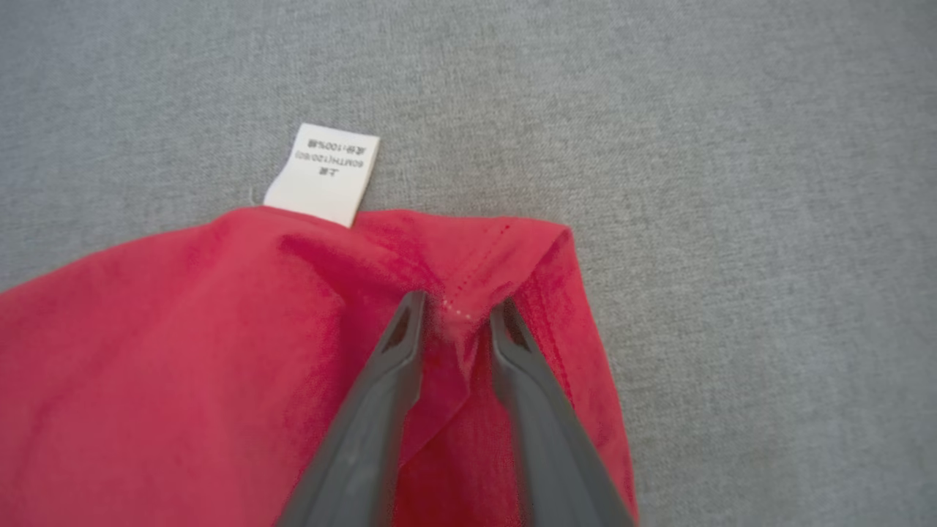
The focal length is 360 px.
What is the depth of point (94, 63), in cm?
12.2
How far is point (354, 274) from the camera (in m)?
0.10
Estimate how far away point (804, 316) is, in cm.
10.4
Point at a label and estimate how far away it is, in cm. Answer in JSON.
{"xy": [317, 187], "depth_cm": 10.8}
